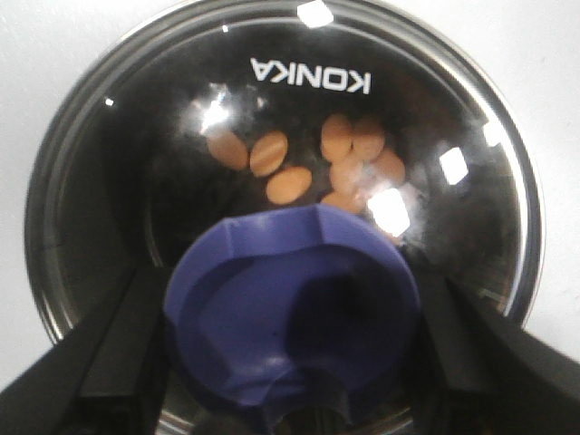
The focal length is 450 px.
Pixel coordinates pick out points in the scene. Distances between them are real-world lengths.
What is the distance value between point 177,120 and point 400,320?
3.82 inches

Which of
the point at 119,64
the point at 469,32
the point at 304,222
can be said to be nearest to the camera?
the point at 304,222

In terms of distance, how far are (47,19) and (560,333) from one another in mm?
337

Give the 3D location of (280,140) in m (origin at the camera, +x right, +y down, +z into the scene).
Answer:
(-0.003, -0.020, 0.150)

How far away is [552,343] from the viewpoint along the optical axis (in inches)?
10.66

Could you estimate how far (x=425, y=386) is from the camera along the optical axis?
6.6 centimetres

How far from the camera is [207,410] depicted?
0.069m

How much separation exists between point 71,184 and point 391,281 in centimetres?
10.3

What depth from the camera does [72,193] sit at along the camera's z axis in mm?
132

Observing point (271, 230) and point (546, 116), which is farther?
point (546, 116)

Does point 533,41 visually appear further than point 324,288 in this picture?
Yes

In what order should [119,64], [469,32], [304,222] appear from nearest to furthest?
[304,222], [119,64], [469,32]

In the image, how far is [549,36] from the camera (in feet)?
0.799

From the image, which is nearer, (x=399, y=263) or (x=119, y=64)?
(x=399, y=263)

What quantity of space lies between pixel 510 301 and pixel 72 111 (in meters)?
0.146

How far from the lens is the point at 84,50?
234mm

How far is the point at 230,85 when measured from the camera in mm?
137

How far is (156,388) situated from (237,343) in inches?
0.52

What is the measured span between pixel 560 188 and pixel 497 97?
0.154 m

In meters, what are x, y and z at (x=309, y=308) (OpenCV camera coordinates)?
(0.003, 0.017, 0.071)

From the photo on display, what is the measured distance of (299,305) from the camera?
0.231ft

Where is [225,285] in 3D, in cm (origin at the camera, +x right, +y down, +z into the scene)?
(-1.0, 1.3, 6.9)

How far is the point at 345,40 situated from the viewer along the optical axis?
0.133 metres
